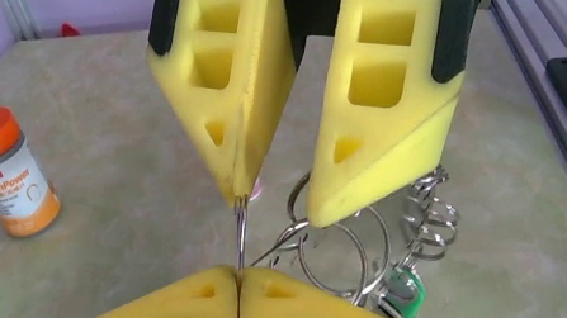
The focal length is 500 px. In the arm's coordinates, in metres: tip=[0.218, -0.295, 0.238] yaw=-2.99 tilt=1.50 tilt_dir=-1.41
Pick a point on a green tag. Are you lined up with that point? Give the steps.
Green tag: pixel (398, 289)
Where the gripper would land, going straight down: below the picture
Error right in the picture ≈ 0.060 m
Error up in the picture ≈ 0.144 m
Picture right, in the arm's axes = (cos(yaw), sin(yaw)) = (cos(-2.99), sin(-2.99)) = (-0.989, -0.151)
Picture up, in the arm's axes = (-sin(yaw), cos(yaw)) = (0.151, -0.989)
Move = error right × picture right + error up × picture up = 0.060 × (-0.989, -0.151) + 0.144 × (0.151, -0.989) = (-0.038, -0.151) m
Goal = tip + move = (0.218, -0.295) + (-0.038, -0.151) = (0.180, -0.446) m
Length of the move = √((-0.038)² + (-0.151)²) = 0.156 m
Lined up (within 0.02 m)? 0.156 ≥ 0.02, so no
